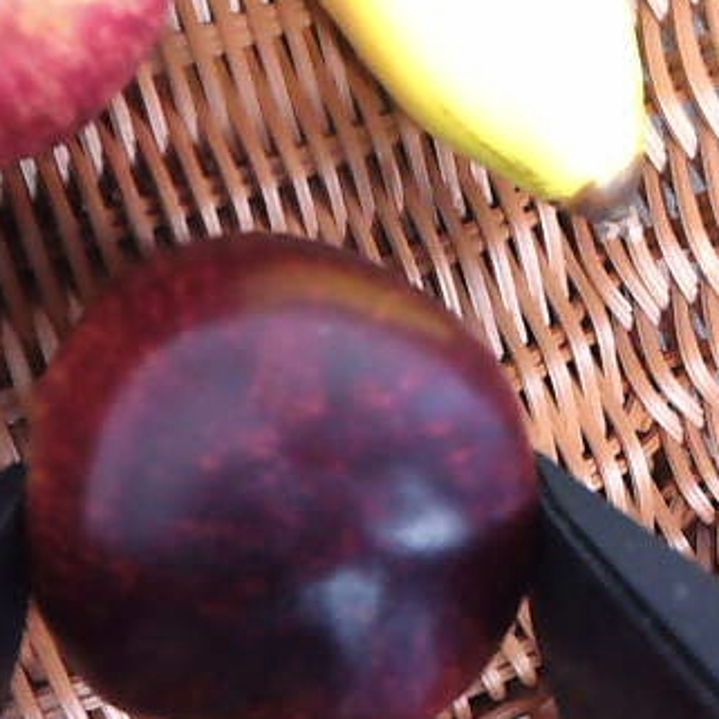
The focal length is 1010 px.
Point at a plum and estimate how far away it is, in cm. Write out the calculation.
Position in the image: (281, 489)
Opposite edges: (30, 474), (533, 510)
Size in pixels = sqrt((533 - 30)**2 + (510 - 474)**2) = 504 px
True size ~ 5.4 cm
Distance from the camera = focal length * true size / size in pixels = 1010 * 5.4 / 504 = 10.8 cm
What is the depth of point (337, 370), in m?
0.111
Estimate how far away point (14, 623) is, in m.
0.112
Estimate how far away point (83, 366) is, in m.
0.113
